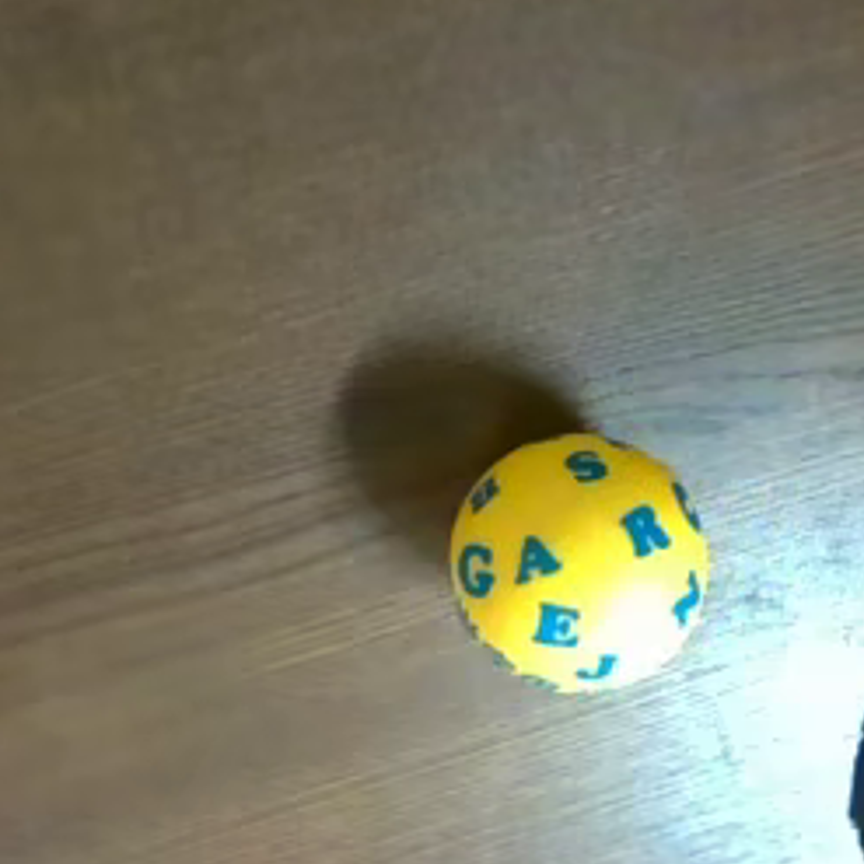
the yellow lettered ball seen at x=582, y=550 span across - 6 cm
viewer distance to the yellow lettered ball seen at x=582, y=550 - 27 cm
